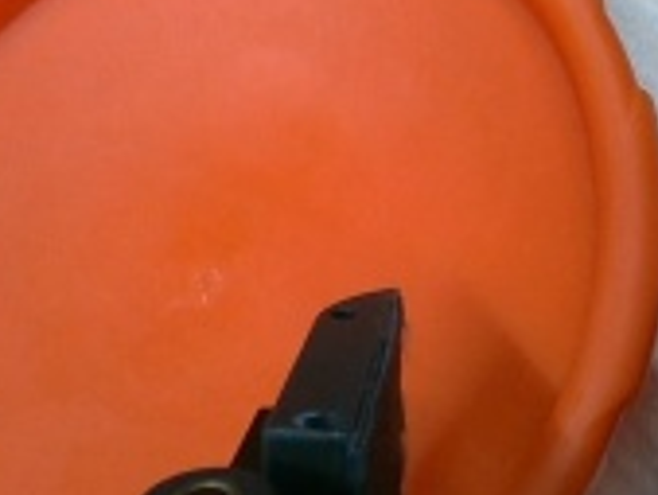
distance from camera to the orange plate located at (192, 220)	150 millimetres
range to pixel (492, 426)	112 millimetres
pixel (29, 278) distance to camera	155 millimetres
